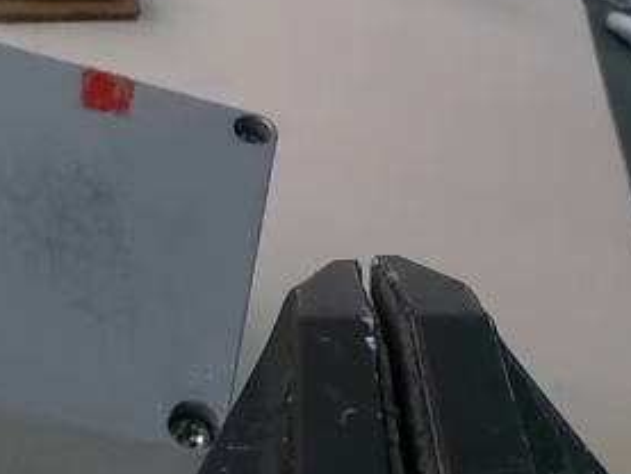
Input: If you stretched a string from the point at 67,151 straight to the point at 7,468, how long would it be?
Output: around 5 cm
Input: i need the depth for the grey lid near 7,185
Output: around 13 cm
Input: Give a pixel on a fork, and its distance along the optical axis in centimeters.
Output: I don't see any fork in this image.
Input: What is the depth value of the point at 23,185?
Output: around 13 cm
